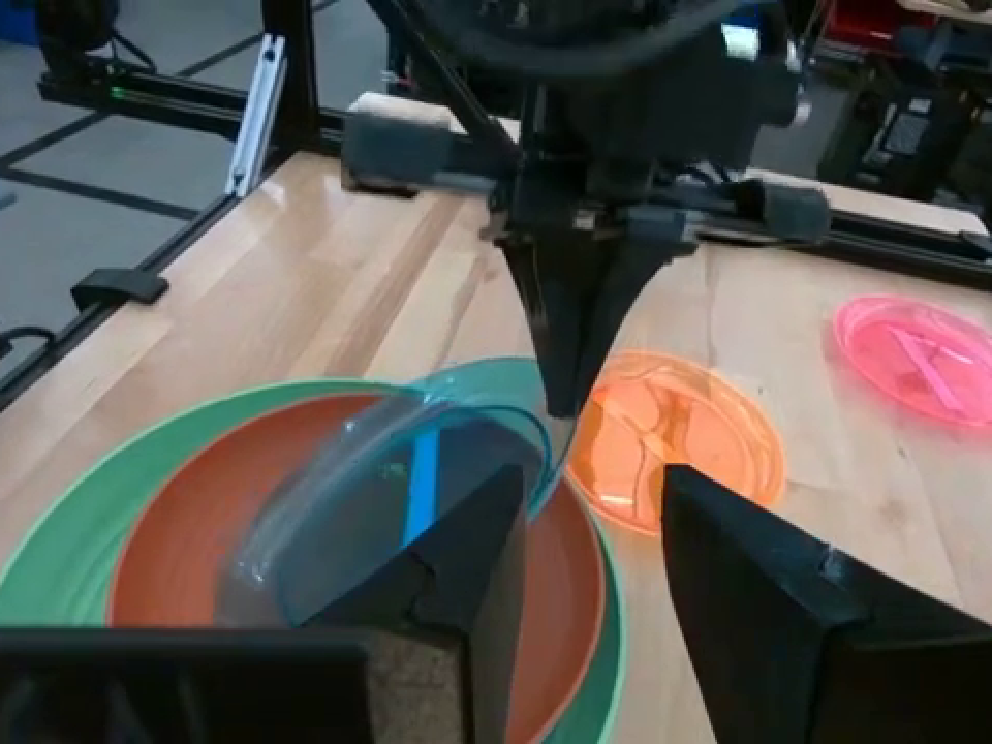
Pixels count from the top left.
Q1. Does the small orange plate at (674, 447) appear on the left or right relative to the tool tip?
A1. Right.

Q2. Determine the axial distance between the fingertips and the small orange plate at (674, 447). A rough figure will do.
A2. 29 cm.

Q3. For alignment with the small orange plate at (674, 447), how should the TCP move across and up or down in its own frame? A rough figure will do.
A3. 8 cm to the right; 14 cm down.

